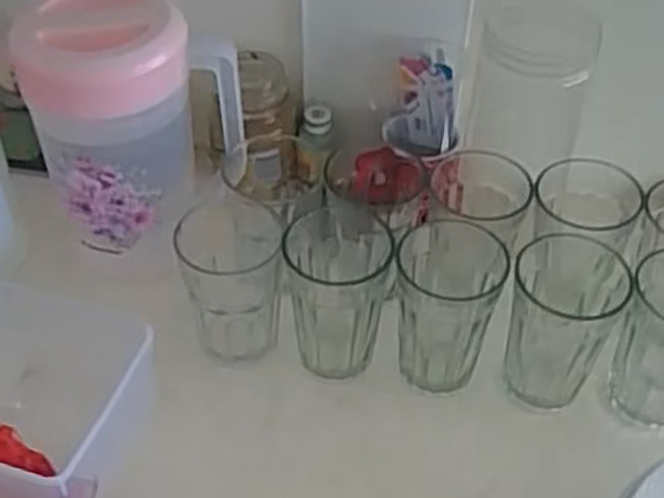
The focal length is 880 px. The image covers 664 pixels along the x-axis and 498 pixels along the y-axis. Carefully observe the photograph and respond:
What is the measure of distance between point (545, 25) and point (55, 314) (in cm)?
43.8

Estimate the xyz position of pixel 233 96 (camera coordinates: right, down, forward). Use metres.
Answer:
(-0.076, -0.118, 0.685)

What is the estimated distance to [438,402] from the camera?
2.226 feet

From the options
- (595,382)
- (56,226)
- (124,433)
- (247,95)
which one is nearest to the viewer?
(124,433)

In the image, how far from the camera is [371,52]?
0.744 m

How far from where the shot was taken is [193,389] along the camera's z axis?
0.675 m

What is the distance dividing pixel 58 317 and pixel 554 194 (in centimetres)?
38.9

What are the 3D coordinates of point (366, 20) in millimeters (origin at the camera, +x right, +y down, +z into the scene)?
(28, -189, 736)

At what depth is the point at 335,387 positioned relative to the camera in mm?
682

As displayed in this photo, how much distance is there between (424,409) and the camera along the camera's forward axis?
67.5cm

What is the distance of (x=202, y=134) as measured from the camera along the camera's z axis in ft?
2.810

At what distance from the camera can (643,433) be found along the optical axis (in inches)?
26.08

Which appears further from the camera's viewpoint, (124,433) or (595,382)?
(595,382)

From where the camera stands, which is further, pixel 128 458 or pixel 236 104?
pixel 236 104

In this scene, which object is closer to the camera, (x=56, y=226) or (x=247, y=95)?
(x=247, y=95)

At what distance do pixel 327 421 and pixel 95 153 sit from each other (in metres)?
0.262

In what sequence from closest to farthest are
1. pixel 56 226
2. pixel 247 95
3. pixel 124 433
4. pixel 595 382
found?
pixel 124 433, pixel 595 382, pixel 247 95, pixel 56 226

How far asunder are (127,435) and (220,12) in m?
0.358

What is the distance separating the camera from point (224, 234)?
2.299ft

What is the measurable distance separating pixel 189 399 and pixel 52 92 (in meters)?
0.246

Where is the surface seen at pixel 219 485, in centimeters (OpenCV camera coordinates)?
(-8.0, 16.7, 62.1)

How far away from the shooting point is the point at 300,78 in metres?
0.780

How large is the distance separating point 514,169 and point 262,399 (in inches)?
10.33
